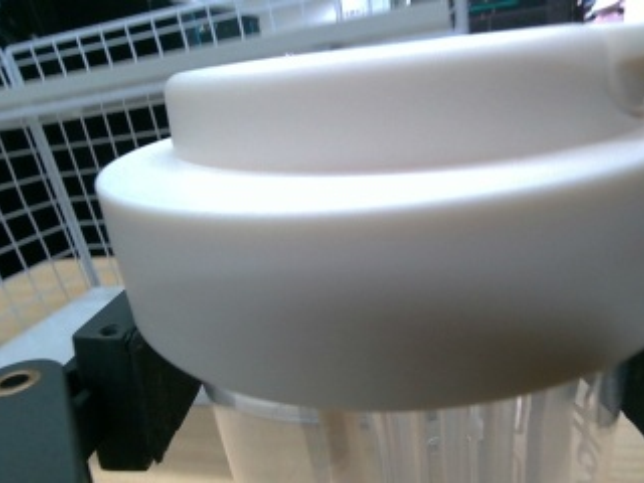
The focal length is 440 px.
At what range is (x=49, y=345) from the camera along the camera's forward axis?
0.421 meters

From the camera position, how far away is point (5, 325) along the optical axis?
0.495 m

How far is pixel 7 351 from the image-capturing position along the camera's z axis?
426 millimetres

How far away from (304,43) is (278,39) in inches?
0.46

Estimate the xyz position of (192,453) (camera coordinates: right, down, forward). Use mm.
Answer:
(-72, 119, 249)

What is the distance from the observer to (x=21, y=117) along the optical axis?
0.806 feet

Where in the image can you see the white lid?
(415,242)

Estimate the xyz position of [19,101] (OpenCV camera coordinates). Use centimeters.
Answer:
(-15.7, -7.3, 23.9)

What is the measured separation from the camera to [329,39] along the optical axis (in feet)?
0.596

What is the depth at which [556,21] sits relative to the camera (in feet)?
5.367

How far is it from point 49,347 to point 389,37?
0.410m

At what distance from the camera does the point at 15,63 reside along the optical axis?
0.411 m

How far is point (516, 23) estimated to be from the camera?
1691 mm

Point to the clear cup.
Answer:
(405, 433)
